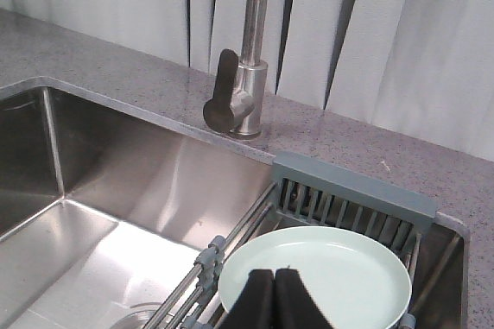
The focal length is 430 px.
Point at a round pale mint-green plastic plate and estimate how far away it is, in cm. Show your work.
Position in the image: (357, 282)
Edge pixels: (233, 254), (406, 306)
Size in pixels = √((406 − 233)² + (306 − 254)²) = 181 px
Physical size ≈ 17.5 cm
Distance = focal length × physical size ÷ size in pixels = 430 × 17.5 ÷ 181 = 41.6 cm
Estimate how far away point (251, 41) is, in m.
0.494
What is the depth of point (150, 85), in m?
0.630
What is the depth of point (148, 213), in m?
0.649
